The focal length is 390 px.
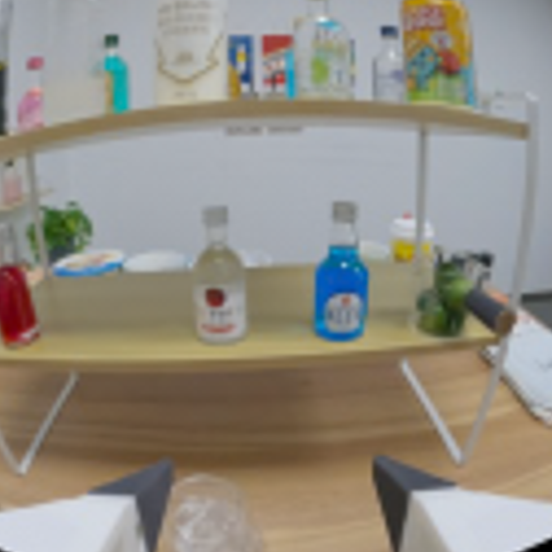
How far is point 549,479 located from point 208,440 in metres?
0.389

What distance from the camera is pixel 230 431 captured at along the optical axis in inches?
16.04

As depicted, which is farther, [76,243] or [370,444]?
[76,243]

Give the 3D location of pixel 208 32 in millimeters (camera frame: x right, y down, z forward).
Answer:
(-43, -160, 212)

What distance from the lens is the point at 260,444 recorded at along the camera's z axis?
0.388 m

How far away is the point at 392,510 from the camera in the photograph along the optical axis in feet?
0.334

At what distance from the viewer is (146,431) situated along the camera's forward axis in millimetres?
401

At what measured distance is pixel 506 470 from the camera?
0.313m

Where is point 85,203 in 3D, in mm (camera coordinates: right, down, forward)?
(-1093, -422, 1989)

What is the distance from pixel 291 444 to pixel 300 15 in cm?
211.3

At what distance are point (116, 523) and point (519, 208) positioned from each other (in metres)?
2.776

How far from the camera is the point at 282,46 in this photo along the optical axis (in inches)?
70.92

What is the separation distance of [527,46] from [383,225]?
1766 millimetres

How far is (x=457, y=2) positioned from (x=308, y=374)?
1.541 feet

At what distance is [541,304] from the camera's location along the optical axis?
7.858 feet

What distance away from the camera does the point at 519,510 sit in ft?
0.217

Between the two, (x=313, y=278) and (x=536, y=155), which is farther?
(x=313, y=278)

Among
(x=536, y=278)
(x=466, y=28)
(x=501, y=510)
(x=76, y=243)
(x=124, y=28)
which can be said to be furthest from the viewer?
(x=536, y=278)

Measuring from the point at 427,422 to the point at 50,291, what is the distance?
0.471 m

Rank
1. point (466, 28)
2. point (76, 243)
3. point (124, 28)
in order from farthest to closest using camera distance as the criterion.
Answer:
point (124, 28)
point (76, 243)
point (466, 28)

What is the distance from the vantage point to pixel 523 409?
40.1cm

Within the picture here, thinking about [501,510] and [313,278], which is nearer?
[501,510]

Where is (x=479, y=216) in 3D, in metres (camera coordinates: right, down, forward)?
(1.313, -0.384, 2.201)
